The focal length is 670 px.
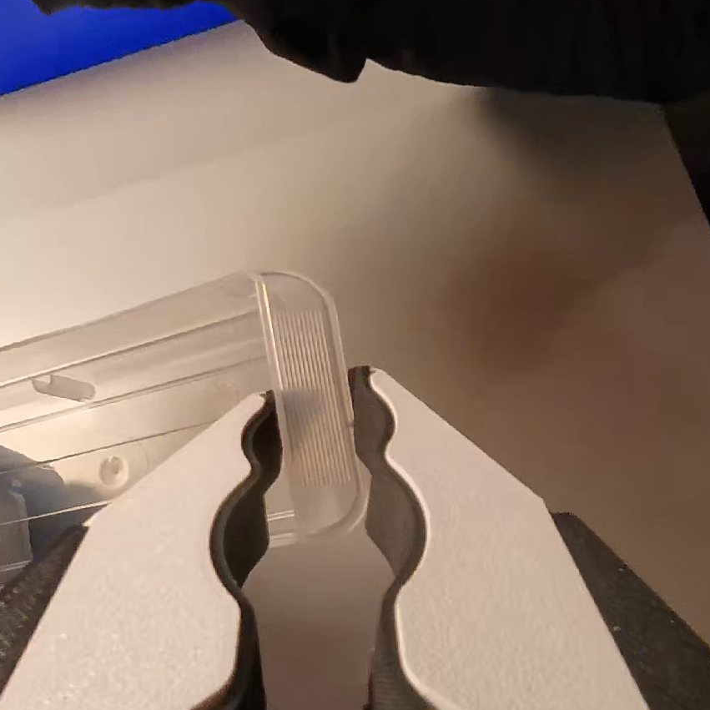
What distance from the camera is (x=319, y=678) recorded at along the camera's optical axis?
27.1cm

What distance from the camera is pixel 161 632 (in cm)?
7.3

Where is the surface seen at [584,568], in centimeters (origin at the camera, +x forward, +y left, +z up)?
(8.5, -2.9, -2.8)

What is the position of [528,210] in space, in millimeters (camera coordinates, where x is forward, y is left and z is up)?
(349, -83, 66)

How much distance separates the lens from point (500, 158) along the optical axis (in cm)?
36.1

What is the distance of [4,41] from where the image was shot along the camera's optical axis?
0.364m

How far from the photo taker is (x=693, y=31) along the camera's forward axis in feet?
0.975

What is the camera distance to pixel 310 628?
0.916 ft

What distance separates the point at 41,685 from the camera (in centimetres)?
6.5

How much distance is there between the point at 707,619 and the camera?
0.274 metres

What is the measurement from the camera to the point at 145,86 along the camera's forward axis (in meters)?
0.391
